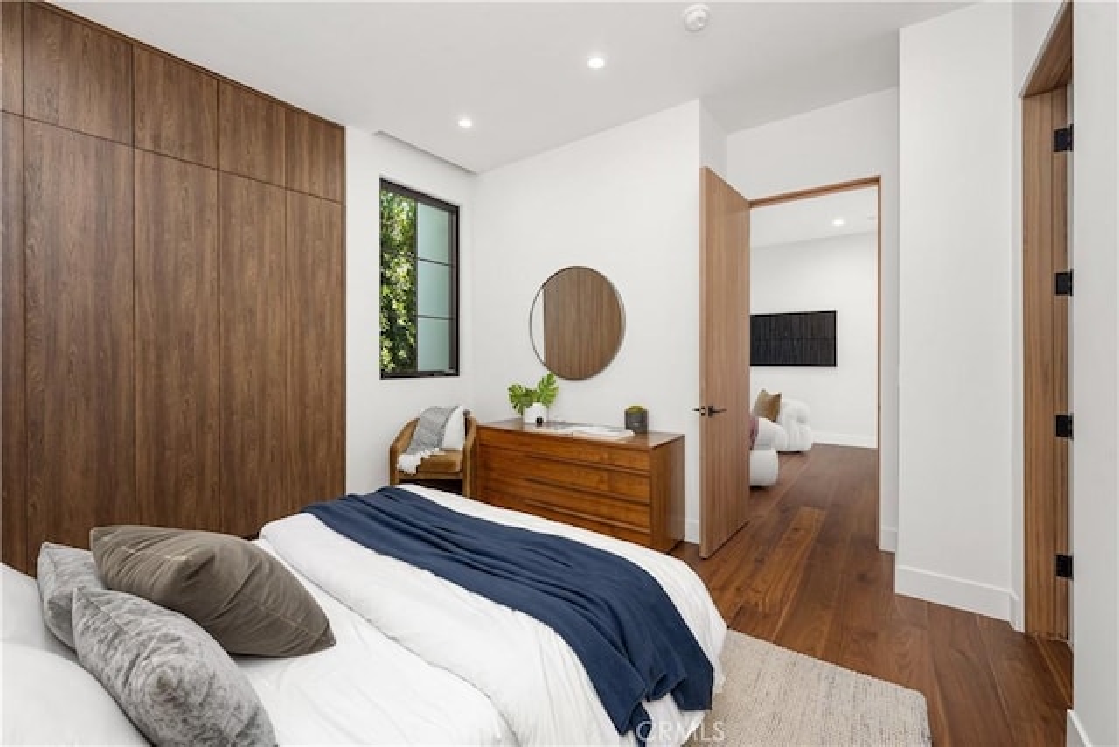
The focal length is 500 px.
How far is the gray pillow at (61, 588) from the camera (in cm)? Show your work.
Edges: (71, 546), (71, 649)
Actual span ≈ 21.8 cm
Span in the image = 649 − 546 = 103 px
Distance = focal length × actual span / span in the image = 500 × 21.8 / 103 = 105.8 cm
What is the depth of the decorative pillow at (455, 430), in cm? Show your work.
Edges: (458, 405), (453, 450)
Actual span ≈ 33.1 cm
Span in the image = √((458 − 453)² + (450 − 405)²) = 45 px
Distance = focal length × actual span / span in the image = 500 × 33.1 / 45 = 367.8 cm
